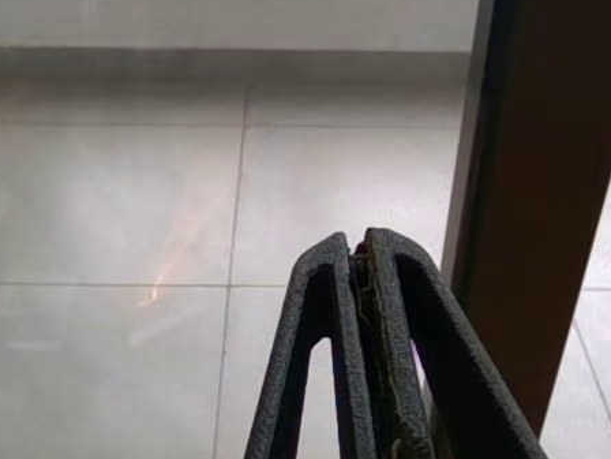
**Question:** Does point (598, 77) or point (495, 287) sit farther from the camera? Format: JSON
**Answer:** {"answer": "point (495, 287)"}

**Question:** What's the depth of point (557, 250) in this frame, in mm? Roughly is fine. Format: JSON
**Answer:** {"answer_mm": 602}

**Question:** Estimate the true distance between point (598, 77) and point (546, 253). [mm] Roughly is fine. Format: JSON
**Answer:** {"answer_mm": 131}

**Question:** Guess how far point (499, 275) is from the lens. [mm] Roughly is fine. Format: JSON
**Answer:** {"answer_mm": 618}

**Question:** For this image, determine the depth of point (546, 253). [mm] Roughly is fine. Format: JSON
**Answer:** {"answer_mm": 603}

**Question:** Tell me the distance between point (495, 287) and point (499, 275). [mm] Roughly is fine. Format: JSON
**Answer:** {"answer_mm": 11}

